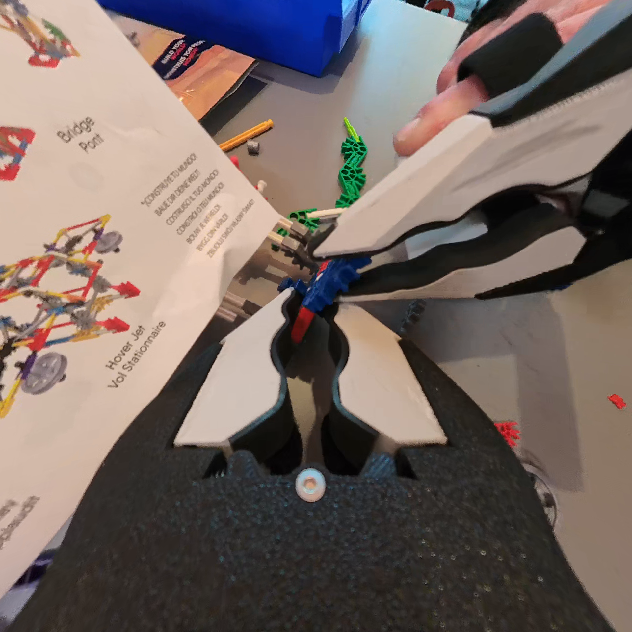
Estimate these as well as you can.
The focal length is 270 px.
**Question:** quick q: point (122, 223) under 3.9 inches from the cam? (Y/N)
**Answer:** Y.

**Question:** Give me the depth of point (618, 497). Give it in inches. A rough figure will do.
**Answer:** Looks like 6 inches.

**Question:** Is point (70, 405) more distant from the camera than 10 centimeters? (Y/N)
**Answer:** N.

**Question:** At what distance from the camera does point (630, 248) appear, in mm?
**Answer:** About 106 millimeters.

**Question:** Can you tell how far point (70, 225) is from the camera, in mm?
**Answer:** 65 millimeters from the camera.

